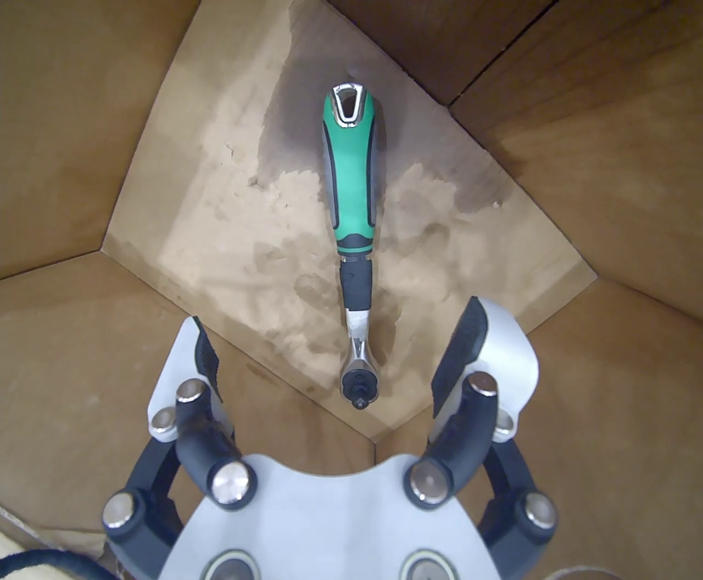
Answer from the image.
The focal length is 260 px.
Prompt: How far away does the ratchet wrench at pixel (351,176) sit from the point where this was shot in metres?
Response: 0.135

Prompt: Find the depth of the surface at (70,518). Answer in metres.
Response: 0.095

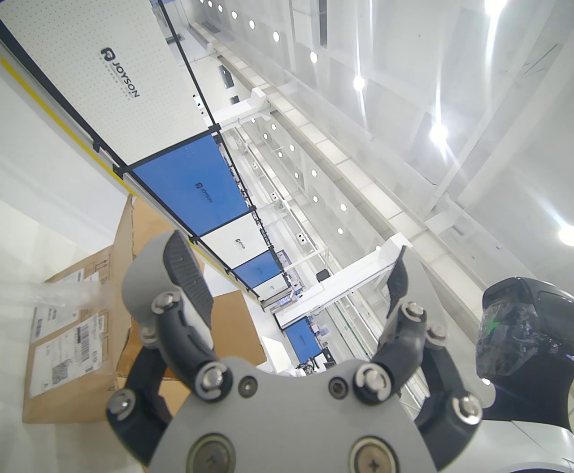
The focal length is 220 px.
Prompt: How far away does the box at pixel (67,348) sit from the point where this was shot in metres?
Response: 0.284

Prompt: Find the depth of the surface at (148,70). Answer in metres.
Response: 1.695

